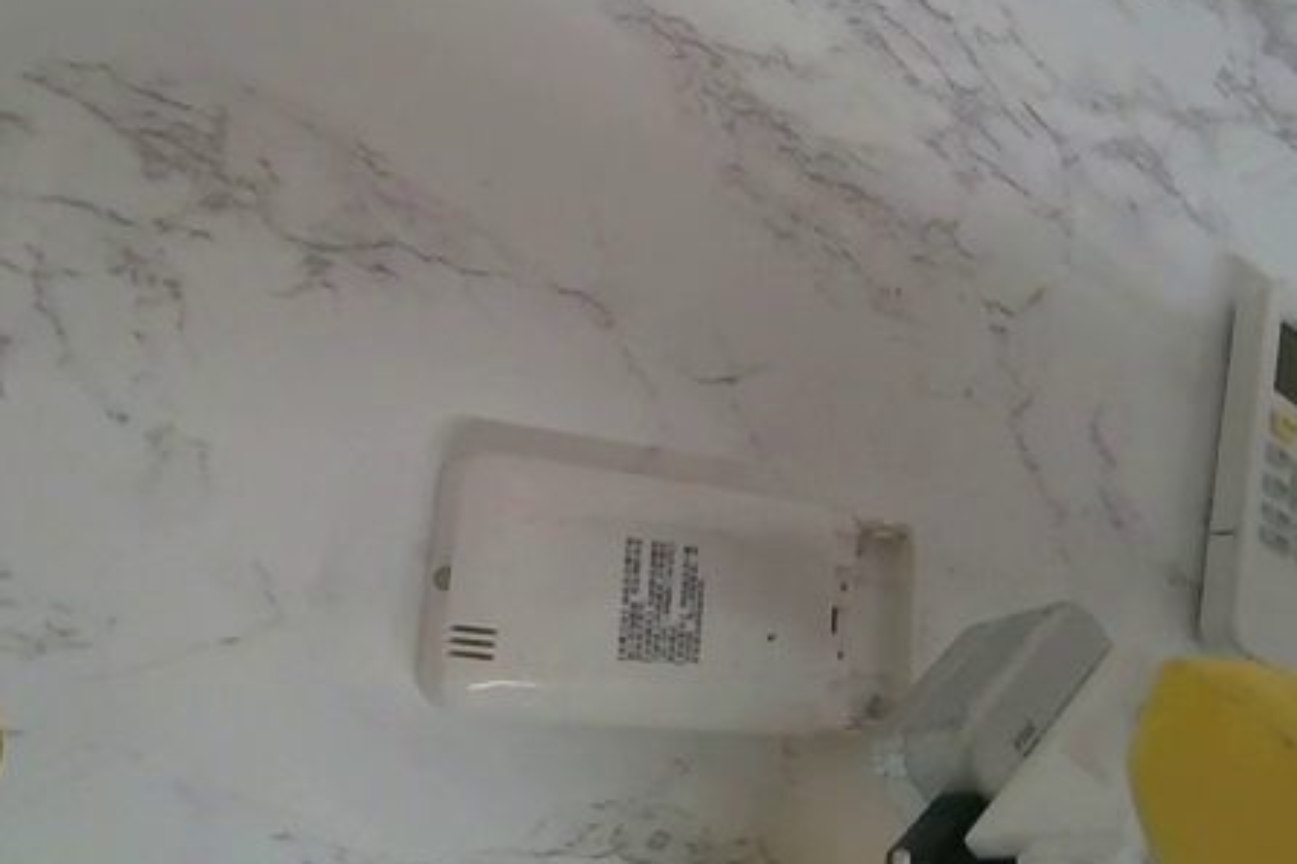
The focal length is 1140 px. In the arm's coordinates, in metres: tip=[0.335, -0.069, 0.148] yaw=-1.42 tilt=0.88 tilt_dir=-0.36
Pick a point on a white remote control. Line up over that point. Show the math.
White remote control: at (644, 603)
Where the gripper would land: (193, 648)
Error right in the image ≈ 0.088 m
Error up in the image ≈ 0.010 m
Image right, in the arm's axes = (cos(yaw), sin(yaw)) = (cos(-1.42), sin(-1.42)) = (0.150, -0.989)
Image up, in the arm's axes = (-sin(yaw), cos(yaw)) = (0.989, 0.150)
Move = error right · image right + error up · image up = 0.088 · (0.150, -0.989) + 0.010 · (0.989, 0.150) = (0.023, -0.086) m
Goal = tip + move = (0.335, -0.069) + (0.023, -0.086) = (0.358, -0.155) m
Length of the move = √(0.023² + (-0.086)²) = 0.089 m
Lined up already (within 0.02 m)? 0.089 ≥ 0.02, so no
